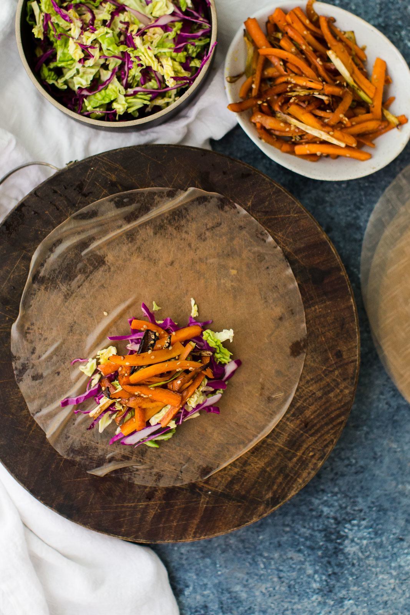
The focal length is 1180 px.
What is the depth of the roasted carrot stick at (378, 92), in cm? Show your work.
Edges: (380, 58), (374, 117)
True size ≈ 4.4 cm
Size in pixels = √((380 - 374)² + (117 - 58)²) = 59 px
Depth = focal length · true size / size in pixels = 1180 · 4.4 / 59 = 88.0 cm
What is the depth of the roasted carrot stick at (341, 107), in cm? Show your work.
Edges: (351, 91), (331, 125)
True size ≈ 2.9 cm
Size in pixels = √((351 - 331)² + (125 - 91)²) = 39 px
Depth = focal length · true size / size in pixels = 1180 · 2.9 / 39 = 87.7 cm
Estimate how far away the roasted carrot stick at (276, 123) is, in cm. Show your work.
Edges: (253, 113), (297, 135)
True size ≈ 3.7 cm
Size in pixels = √((297 - 253)² + (135 - 113)²) = 49 px
Depth = focal length · true size / size in pixels = 1180 · 3.7 / 49 = 89.1 cm
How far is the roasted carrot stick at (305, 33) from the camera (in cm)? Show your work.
Edges: (291, 10), (326, 56)
True size ≈ 4.3 cm
Size in pixels = √((326 - 291)² + (56 - 10)²) = 58 px
Depth = focal length · true size / size in pixels = 1180 · 4.3 / 58 = 87.5 cm
